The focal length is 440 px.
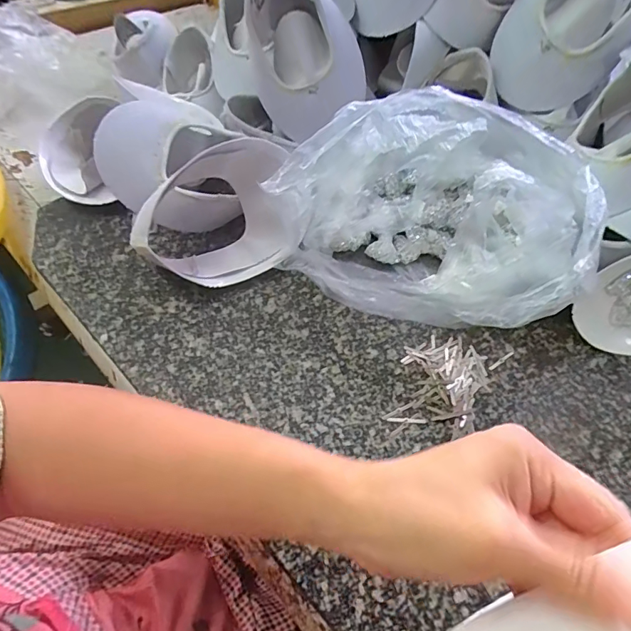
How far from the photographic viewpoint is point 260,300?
0.39m

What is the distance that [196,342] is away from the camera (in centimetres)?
36.5

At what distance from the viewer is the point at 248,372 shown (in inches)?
13.85

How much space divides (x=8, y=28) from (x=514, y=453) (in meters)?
0.68

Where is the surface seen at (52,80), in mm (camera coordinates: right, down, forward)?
(-329, -294, 554)

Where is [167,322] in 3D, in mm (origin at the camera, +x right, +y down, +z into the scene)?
(-126, 6, 374)

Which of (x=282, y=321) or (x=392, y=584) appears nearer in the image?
(x=392, y=584)

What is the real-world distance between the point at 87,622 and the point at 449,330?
360mm

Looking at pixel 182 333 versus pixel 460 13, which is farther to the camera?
pixel 460 13

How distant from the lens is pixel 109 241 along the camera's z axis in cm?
41.9

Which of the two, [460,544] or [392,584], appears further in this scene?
[392,584]

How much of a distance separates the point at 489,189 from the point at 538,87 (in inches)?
7.62

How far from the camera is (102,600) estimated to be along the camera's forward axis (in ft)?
1.11

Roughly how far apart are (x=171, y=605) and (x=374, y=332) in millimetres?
270

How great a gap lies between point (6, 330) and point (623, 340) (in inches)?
27.82

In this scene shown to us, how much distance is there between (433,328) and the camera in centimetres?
38.4

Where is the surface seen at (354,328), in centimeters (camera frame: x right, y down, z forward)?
(3.4, 1.2, 38.1)

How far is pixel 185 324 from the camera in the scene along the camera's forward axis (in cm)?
37.3

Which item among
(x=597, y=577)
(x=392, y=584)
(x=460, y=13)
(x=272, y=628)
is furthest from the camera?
(x=460, y=13)

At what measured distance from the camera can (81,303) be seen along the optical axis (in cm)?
37.9

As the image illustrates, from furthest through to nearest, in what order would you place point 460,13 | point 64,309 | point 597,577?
point 460,13
point 64,309
point 597,577

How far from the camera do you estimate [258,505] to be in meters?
0.19

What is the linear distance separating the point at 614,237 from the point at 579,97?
0.16 metres
